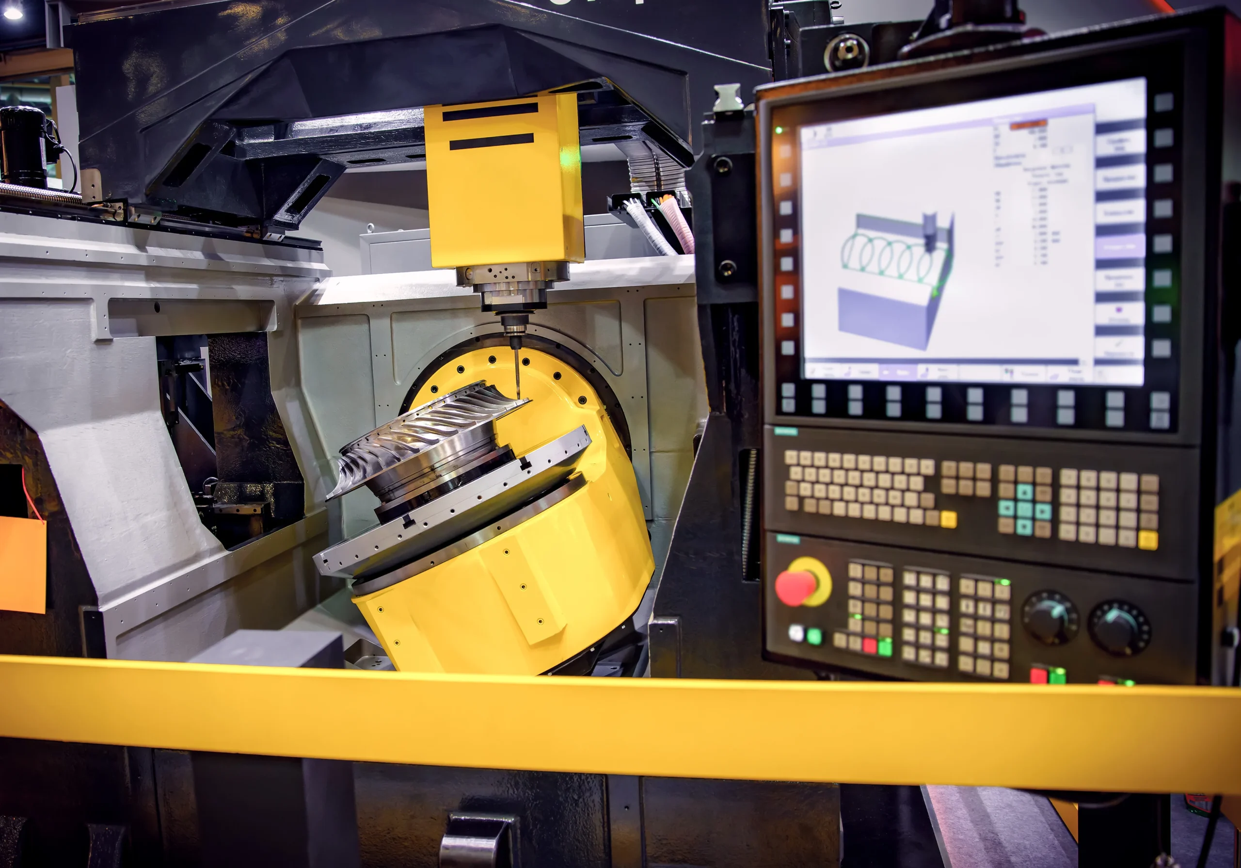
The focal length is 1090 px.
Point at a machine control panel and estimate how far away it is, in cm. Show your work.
Location: (991, 368)
Opposite edges: (980, 676), (1000, 70)
Size in pixels = sqrt((1000 - 980)**2 + (676 - 70)**2) = 606 px
True size ~ 70.5 cm
Distance from the camera = focal length * true size / size in pixels = 1090 * 70.5 / 606 = 126.8 cm
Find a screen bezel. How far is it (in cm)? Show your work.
Location: (984, 87)
Opposite edges: (761, 217), (1200, 236)
Size in pixels = sqrt((1200 - 761)**2 + (236 - 217)**2) = 439 px
True size ~ 49.4 cm
Distance from the camera = focal length * true size / size in pixels = 1090 * 49.4 / 439 = 122.7 cm
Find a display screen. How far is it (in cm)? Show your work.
Location: (977, 240)
Opposite edges: (776, 275), (1146, 213)
Size in pixels = sqrt((1146 - 776)**2 + (275 - 213)**2) = 375 px
True size ~ 43.5 cm
Distance from the camera = focal length * true size / size in pixels = 1090 * 43.5 / 375 = 126.4 cm
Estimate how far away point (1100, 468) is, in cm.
122.3
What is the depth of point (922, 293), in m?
1.308
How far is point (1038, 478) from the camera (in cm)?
125.2
